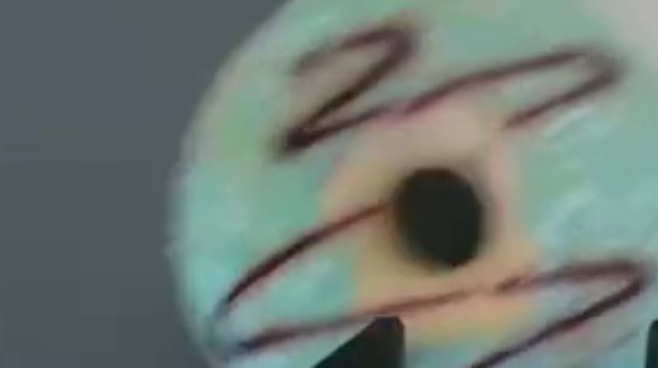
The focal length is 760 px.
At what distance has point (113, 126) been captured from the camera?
5.78 inches

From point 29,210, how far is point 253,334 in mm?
50

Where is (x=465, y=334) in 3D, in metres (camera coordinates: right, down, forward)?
(0.021, 0.024, 0.116)

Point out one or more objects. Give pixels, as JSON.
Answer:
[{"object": "green-iced donut", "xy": [442, 213]}]

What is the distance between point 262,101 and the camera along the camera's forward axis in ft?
0.425

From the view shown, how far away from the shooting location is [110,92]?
149 mm

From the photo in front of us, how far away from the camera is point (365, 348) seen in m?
0.095

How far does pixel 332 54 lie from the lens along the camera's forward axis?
0.131 metres

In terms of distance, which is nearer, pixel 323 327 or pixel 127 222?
pixel 323 327

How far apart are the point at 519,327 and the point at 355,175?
3.6 cm

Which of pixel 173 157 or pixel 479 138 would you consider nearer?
pixel 479 138

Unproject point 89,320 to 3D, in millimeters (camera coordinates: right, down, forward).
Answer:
(-41, 24, 139)

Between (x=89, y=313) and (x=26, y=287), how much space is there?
0.011m

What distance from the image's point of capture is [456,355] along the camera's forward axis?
0.377ft

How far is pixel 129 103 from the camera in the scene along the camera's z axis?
148 mm

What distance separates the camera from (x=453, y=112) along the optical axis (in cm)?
12.6

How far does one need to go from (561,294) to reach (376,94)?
45mm
